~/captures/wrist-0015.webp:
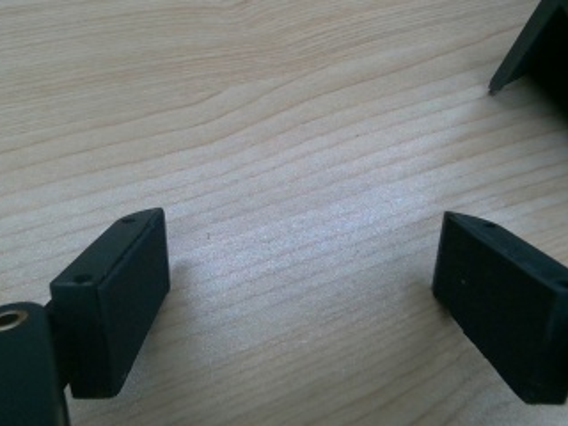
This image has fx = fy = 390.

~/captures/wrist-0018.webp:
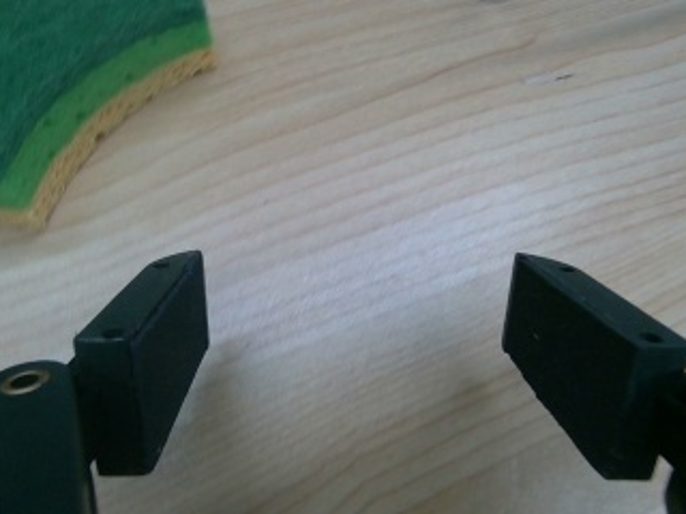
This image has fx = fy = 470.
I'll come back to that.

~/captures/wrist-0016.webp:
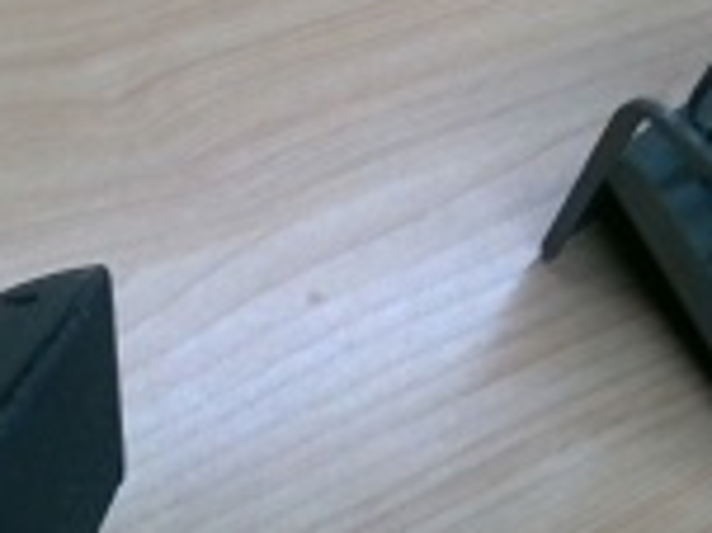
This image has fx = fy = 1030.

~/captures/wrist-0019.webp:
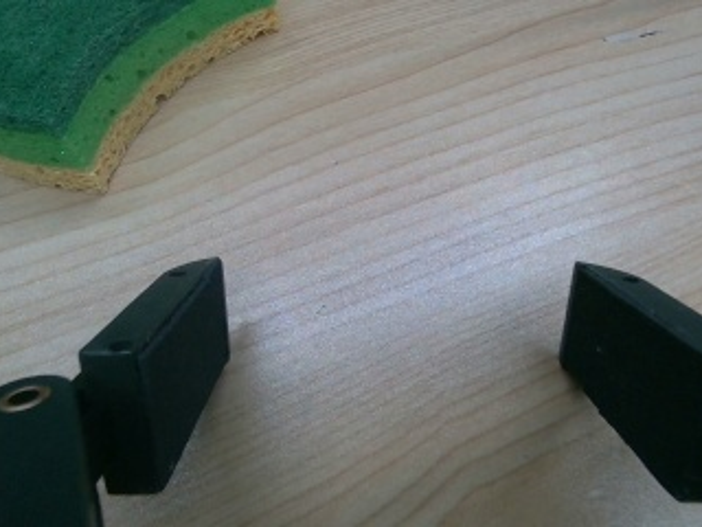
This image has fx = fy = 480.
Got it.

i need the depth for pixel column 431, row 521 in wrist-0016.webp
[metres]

Estimated at 0.207 m.

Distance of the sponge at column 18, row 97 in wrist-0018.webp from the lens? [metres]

Close to 0.112 m.

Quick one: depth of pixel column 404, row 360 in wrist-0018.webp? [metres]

0.115 m.

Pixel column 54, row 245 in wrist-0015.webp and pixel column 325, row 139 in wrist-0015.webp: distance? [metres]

The distance is about 0.090 m.

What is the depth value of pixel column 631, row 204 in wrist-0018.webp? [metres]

0.145 m, roughly.

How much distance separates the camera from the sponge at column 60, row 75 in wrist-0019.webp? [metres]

Its depth is about 0.109 m.

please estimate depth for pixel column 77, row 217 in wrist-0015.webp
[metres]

Estimated at 0.112 m.

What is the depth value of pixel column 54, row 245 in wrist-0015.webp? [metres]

Close to 0.107 m.

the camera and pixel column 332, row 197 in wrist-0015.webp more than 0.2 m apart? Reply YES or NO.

NO.

